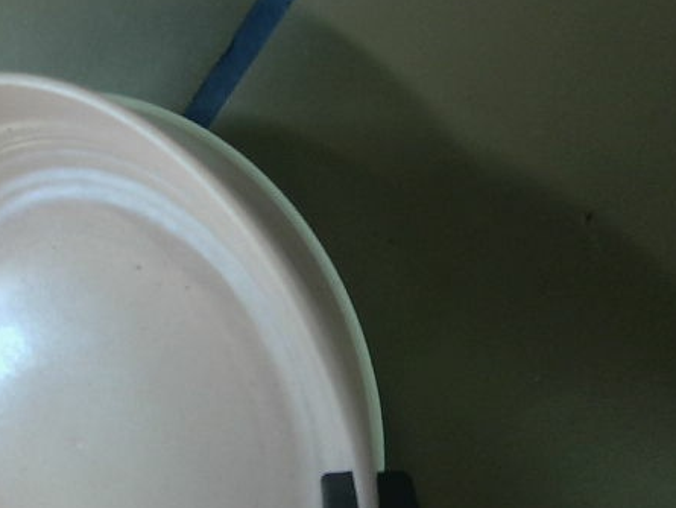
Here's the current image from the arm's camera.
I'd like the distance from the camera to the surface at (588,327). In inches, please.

7.4

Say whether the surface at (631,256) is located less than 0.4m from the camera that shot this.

yes

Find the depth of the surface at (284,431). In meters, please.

0.195

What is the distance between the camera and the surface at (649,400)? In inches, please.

7.2

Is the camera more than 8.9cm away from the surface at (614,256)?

yes

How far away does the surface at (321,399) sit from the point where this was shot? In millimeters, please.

181

